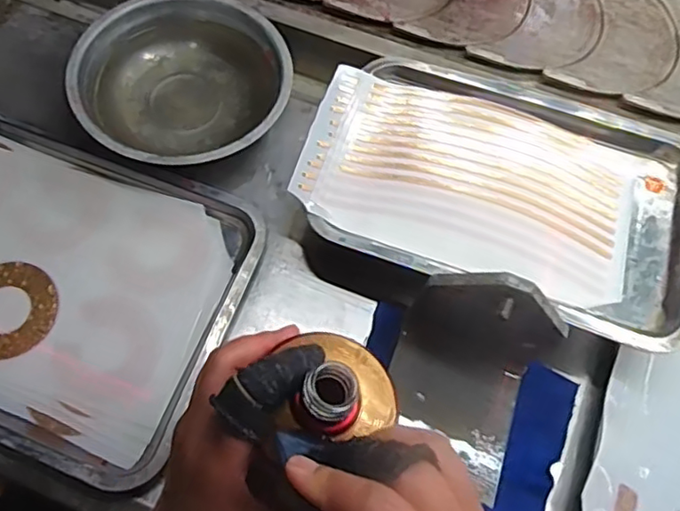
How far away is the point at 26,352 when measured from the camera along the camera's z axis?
0.47m

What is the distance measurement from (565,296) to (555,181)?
10.5 centimetres

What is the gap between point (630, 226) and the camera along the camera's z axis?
0.53 metres

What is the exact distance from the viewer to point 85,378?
469 mm

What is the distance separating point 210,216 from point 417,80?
22.7cm

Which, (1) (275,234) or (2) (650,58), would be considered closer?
(1) (275,234)

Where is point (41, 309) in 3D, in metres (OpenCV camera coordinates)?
(-0.251, 0.046, 0.486)

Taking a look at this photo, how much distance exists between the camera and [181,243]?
519 millimetres

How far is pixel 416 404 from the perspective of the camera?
1.584 ft

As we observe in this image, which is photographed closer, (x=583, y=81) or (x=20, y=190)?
(x=20, y=190)

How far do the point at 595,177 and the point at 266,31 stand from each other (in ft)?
1.06

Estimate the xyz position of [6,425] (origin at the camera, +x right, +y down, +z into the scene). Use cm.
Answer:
(-25.4, 12.9, 44.0)

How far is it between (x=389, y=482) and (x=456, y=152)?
35.1 cm

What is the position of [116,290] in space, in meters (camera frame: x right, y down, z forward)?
(-0.189, 0.030, 0.496)

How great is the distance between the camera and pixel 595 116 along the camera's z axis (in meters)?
0.56

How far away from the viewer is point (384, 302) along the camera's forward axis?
52.9 cm

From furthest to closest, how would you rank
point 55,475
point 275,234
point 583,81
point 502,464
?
point 583,81
point 275,234
point 502,464
point 55,475

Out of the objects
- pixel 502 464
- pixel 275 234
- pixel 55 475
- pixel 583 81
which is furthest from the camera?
pixel 583 81

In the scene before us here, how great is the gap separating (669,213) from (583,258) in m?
0.09

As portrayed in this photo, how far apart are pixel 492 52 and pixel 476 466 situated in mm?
389

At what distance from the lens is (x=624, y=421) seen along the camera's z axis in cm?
49.4

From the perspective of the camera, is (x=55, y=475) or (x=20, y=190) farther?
(x=20, y=190)

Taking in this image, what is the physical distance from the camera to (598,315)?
19.22 inches
